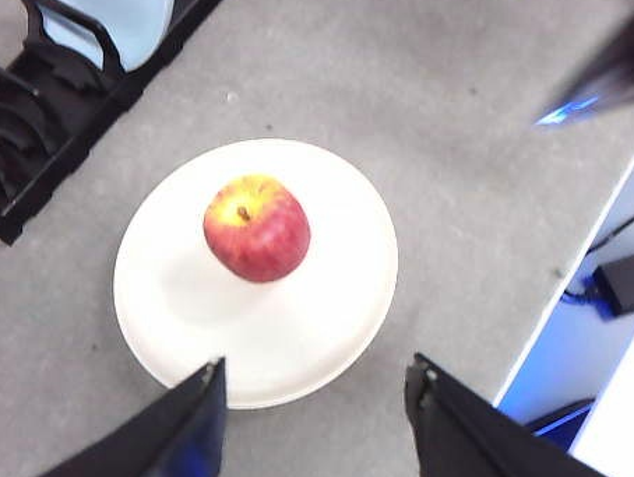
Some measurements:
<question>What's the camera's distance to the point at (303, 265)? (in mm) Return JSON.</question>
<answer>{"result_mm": 466}</answer>
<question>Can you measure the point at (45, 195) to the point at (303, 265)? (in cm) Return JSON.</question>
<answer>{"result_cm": 22.4}</answer>
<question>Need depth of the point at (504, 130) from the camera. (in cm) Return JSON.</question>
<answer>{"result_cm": 49.2}</answer>
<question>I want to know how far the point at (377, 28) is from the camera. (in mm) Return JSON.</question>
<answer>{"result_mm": 551}</answer>
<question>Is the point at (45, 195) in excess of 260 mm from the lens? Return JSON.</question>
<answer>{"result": true}</answer>
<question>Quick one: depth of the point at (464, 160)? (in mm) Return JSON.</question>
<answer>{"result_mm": 486}</answer>
